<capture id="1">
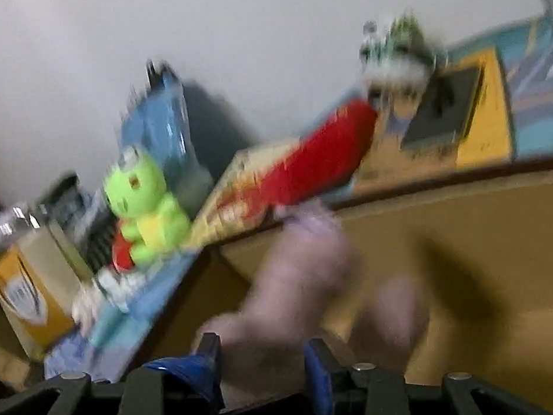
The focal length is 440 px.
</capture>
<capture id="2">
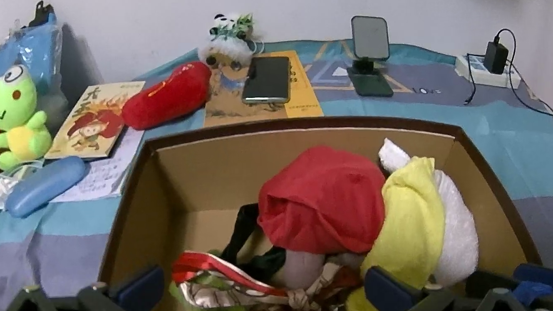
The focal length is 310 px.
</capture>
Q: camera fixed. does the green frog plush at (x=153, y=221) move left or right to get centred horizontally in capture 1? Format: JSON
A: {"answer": "right"}
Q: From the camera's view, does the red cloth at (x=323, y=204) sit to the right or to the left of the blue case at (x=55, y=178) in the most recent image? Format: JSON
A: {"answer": "right"}
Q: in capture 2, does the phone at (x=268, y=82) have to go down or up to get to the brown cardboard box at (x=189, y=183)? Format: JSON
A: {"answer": "down"}
